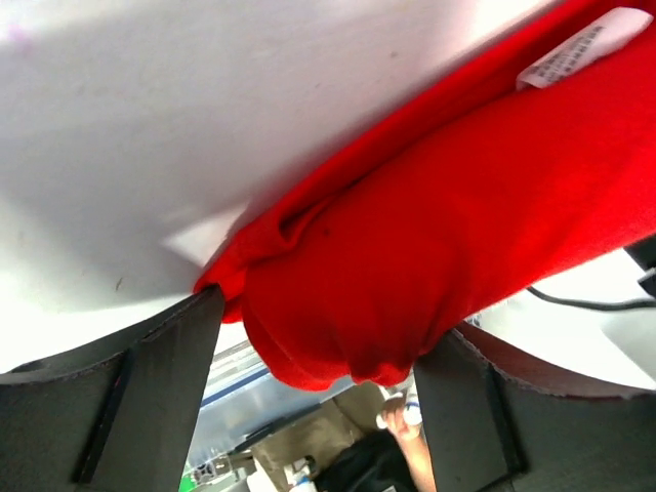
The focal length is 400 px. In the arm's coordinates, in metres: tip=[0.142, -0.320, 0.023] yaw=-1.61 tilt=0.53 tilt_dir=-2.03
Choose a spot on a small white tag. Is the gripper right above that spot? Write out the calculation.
Small white tag: pixel (618, 26)
Where the gripper would land: (289, 256)
Gap right in the image ≈ 0.098 m
Gap up in the image ≈ 0.072 m
Image right, in the arm's axes = (cos(yaw), sin(yaw)) = (cos(-1.61), sin(-1.61)) = (-0.039, -0.999)
Image up, in the arm's axes = (-sin(yaw), cos(yaw)) = (0.999, -0.039)
Move = gap right × image right + gap up × image up = 0.098 × (-0.039, -0.999) + 0.072 × (0.999, -0.039) = (0.068, -0.101) m
Goal = tip + move = (0.142, -0.320) + (0.068, -0.101) = (0.210, -0.421) m
Length of the move = √(0.068² + (-0.101)²) = 0.122 m
Lined up (within 0.02 m)? 0.122 ≥ 0.02, so no
